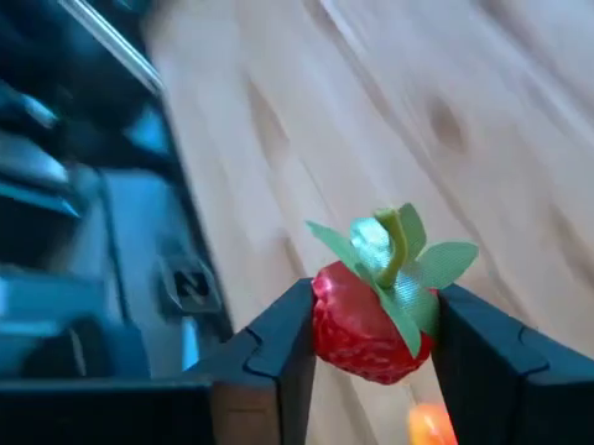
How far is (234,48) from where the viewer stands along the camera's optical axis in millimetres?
446

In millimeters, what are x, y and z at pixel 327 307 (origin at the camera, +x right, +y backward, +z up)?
(7, -92, -19)

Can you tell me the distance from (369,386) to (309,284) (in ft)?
0.659

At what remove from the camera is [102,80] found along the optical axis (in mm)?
650

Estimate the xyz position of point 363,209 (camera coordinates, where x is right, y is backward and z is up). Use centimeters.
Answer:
(5.0, -29.8, 1.0)

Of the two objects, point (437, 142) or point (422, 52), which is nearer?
point (437, 142)

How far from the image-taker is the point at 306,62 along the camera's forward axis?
36.8 centimetres

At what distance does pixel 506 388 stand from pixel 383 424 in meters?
0.225

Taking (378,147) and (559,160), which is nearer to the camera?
(559,160)

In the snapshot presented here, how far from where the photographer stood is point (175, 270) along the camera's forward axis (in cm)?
36.1

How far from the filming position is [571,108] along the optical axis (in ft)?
0.711

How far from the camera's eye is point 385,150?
0.968 ft

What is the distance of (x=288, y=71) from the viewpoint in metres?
0.381

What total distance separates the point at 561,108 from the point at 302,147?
0.653 feet

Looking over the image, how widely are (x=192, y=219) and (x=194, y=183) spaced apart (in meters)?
0.040

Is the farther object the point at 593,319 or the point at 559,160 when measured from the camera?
the point at 559,160

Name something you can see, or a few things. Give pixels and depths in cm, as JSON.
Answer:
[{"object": "toy strawberry", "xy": [368, 324], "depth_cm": 8.9}]

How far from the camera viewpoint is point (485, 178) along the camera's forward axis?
24.2 cm
